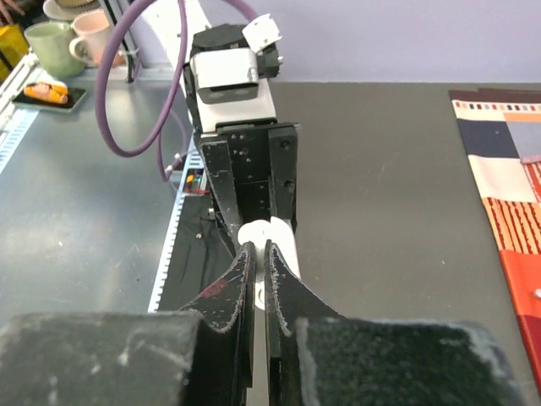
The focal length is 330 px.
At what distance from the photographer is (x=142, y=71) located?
2.447 ft

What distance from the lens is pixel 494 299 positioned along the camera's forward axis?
0.446 meters

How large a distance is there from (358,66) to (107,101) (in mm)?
547

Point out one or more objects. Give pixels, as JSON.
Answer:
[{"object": "earbud", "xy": [259, 292]}, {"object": "case", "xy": [283, 241]}]

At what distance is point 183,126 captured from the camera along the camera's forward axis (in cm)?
64.9

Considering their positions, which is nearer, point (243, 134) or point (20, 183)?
point (243, 134)

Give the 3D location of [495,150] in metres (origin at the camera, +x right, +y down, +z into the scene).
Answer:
(0.400, -0.099, 0.582)

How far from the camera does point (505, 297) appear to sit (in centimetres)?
44.6

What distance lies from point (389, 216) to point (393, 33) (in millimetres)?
388

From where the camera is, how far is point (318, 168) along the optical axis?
0.580 meters

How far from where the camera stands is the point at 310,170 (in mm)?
581

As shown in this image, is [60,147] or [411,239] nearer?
[411,239]

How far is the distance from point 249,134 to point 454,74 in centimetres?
66.4

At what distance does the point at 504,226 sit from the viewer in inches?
19.42

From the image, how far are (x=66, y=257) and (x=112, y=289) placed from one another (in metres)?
0.100

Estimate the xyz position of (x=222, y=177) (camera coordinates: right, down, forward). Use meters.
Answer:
(-0.036, -0.022, 0.253)

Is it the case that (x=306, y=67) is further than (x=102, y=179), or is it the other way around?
(x=306, y=67)

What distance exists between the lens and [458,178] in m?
0.554
